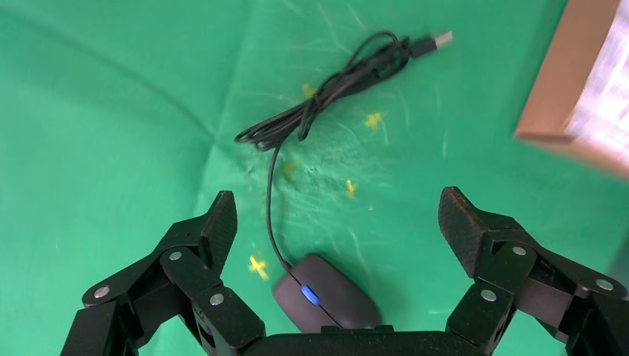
Range to the mouse at column 325, row 294? A rough figure will do. 0.27 m.
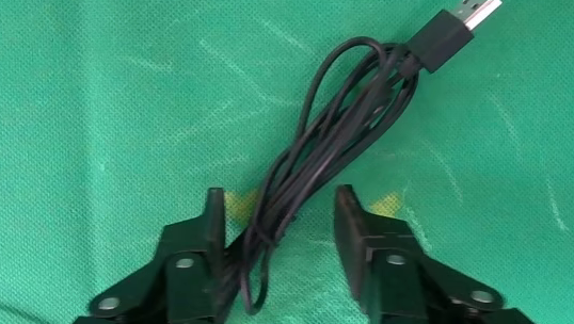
Range to point column 409, row 296? A rough figure will do. 0.11 m.
